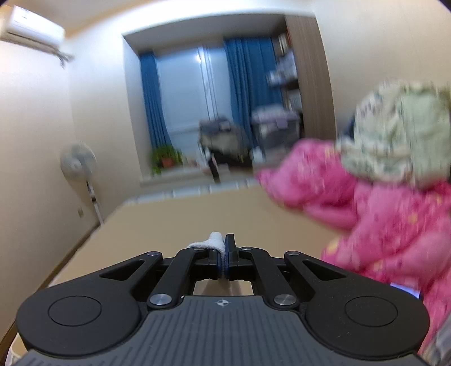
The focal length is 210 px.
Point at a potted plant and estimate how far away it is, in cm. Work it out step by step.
Location: (163, 156)
Edges: (151, 163), (180, 151)
Size in pixels = √((180 - 151)² + (163 - 151)²) = 31 px
Actual size ≈ 38.8 cm
Depth = focal length · actual size / size in pixels = 210 · 38.8 / 31 = 262.8 cm
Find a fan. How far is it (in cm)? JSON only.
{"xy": [79, 162], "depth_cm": 175.4}
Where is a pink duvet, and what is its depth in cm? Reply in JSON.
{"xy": [398, 240], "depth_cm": 48.9}
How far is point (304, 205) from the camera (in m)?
1.103
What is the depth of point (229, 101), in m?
2.661
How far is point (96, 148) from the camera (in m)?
2.024
